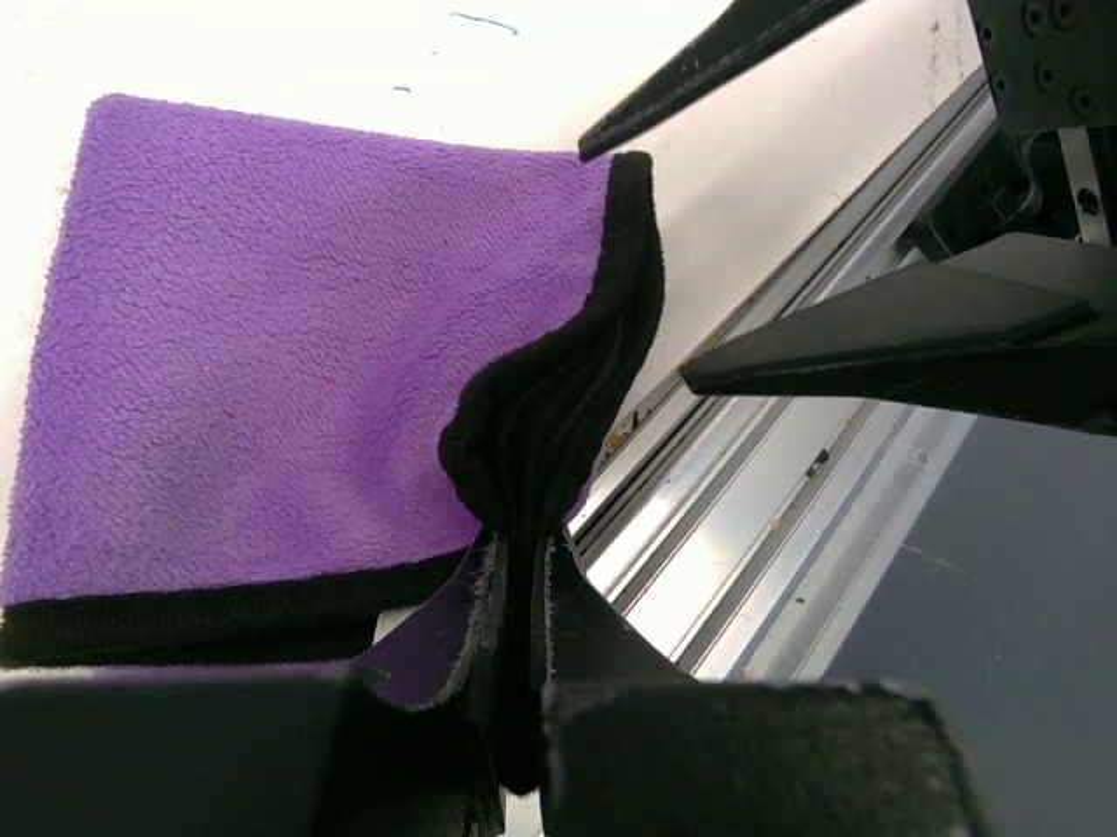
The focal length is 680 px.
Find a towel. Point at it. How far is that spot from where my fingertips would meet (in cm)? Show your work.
Where the fingertips would meet: pixel (532, 536), depth ≈ 14.8 cm
Towel: pixel (292, 309), depth ≈ 17.0 cm
Forward = object depth - fingertip depth = 17.0 - 14.8 = 2.2 cm
Right of the fingertips ≈ -6.2 cm
Down from the fingertips ≈ -5.3 cm
Straight-line distance = √(forward² + right² + down²) = √(2.2² + (-6.2)² + (-5.3)²) = 8.4 cm
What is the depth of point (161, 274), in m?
0.159
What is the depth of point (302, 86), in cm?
20.3
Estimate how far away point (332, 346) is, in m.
0.172
